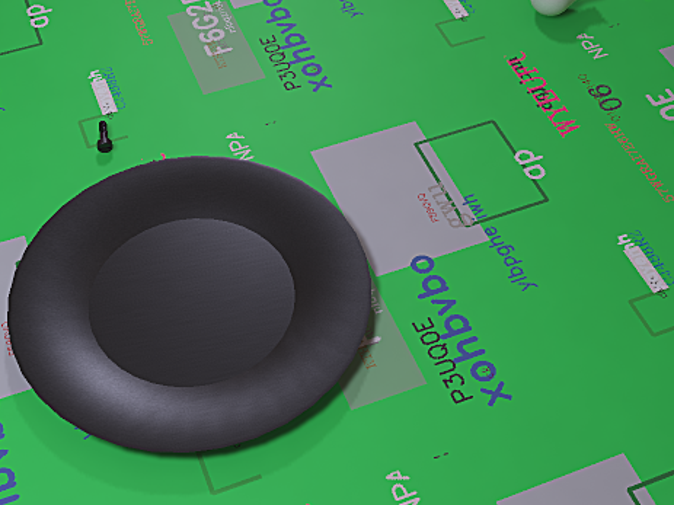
Q1. camera to the plate at (189, 303) distance pls
In centimeters, please. Leave out the unit.
A1. 74.0

Q2. In three-dimensional space, how far apart are the plate at (189, 303) and the spot at (396, 122), in centimeters? Leave out the unit.
A2. 22.2

Q3. What is the distance between the camera and the spot at (249, 422), in centimeters? Leave out the unit.
A3. 67.6

Q4. camera to the spot at (9, 77) distance pls
In centimeters, please. Leave out the unit.
A4. 87.6

